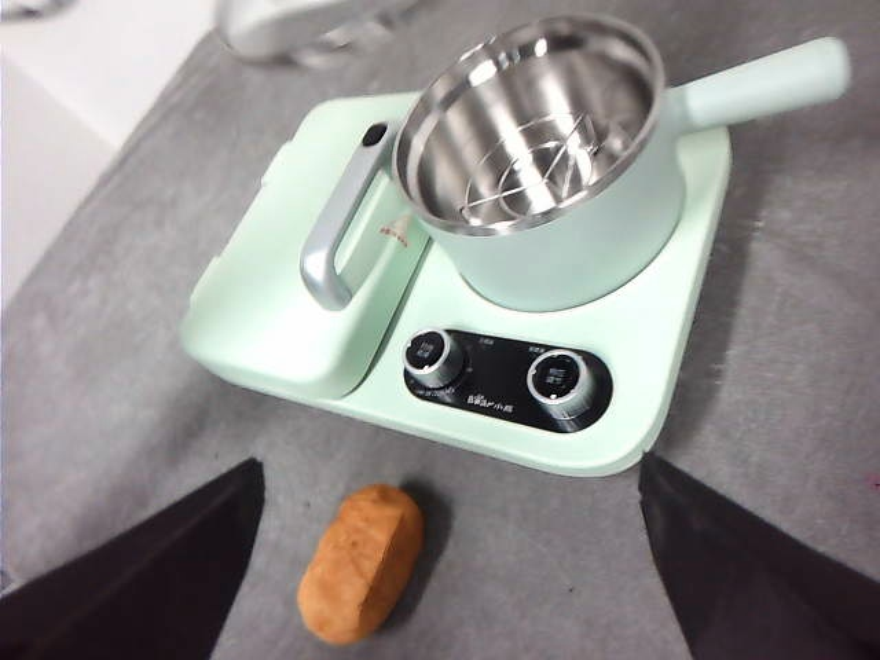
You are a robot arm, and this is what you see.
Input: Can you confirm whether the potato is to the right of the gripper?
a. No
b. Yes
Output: a. No
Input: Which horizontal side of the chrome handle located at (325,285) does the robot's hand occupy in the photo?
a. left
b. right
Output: b. right
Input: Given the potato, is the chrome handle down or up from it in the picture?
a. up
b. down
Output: a. up
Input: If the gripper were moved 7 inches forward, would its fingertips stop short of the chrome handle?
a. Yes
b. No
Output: a. Yes
